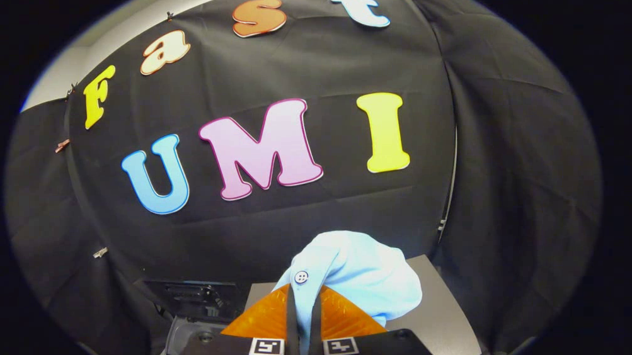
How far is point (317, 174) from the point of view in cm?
66.3

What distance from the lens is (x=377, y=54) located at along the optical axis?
0.570 m

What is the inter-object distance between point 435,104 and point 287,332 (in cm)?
85.5

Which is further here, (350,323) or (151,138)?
(151,138)

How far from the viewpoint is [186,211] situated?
64.4 centimetres

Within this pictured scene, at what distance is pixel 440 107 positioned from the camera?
0.641m

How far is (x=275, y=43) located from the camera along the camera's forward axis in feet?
1.725

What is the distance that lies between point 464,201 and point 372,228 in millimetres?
423

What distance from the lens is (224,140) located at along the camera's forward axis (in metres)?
0.599

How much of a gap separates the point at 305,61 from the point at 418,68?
429 mm

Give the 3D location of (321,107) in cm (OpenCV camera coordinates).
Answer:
(2.0, -25.3, 60.8)

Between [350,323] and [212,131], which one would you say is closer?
[350,323]

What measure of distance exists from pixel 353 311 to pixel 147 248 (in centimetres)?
105.3

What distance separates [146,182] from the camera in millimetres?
597

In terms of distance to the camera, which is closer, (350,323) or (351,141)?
(350,323)

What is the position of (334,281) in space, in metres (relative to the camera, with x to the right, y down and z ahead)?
(0.014, 0.084, 0.126)

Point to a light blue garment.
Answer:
[361,273]

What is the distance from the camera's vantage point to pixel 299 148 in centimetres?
63.4
